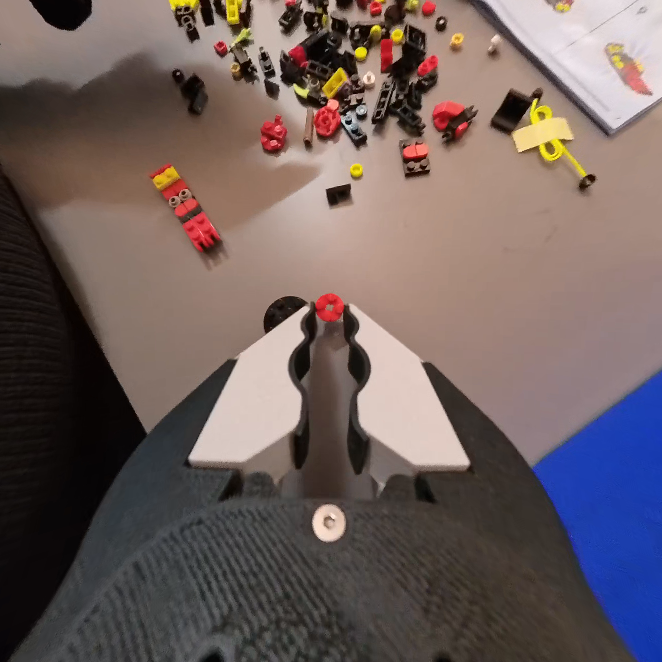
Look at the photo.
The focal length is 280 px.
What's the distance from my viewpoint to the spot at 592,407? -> 0.151 meters.
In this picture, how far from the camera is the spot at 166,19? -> 0.212 meters.
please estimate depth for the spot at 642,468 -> 0.138 meters.
